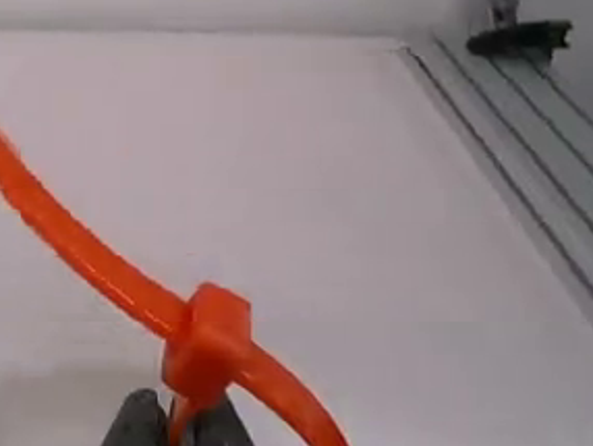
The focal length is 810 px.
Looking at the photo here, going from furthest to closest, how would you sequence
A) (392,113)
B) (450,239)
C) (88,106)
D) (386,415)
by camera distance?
(392,113) > (88,106) > (450,239) > (386,415)

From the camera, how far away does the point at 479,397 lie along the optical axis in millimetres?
531

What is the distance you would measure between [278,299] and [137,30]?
0.45m

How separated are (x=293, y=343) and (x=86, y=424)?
14.6cm

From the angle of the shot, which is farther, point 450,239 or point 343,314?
point 450,239

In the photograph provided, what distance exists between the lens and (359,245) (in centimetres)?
63.4

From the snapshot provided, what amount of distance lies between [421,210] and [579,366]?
0.567 feet

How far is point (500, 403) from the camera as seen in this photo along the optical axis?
531 millimetres

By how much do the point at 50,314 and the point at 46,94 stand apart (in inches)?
11.75

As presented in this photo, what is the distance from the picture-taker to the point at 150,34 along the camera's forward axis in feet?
2.91

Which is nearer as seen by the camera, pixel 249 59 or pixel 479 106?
pixel 479 106

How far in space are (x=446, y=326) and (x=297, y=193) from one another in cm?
16.9

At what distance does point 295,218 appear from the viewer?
2.130ft

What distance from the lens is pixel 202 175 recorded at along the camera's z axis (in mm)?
676

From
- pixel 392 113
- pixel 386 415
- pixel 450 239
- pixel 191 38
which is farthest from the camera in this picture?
pixel 191 38

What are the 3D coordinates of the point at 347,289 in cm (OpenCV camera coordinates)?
(3.4, 4.5, 59.2)

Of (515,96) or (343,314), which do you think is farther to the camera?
(515,96)

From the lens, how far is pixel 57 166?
65.8cm

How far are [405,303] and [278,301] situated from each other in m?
0.09

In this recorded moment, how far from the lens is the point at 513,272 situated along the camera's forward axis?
632 mm

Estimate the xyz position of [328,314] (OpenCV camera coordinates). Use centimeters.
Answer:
(2.0, 6.0, 56.9)

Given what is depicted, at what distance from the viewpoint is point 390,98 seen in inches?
32.61

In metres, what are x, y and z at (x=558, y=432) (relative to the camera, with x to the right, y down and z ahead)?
(0.151, 0.121, 0.519)
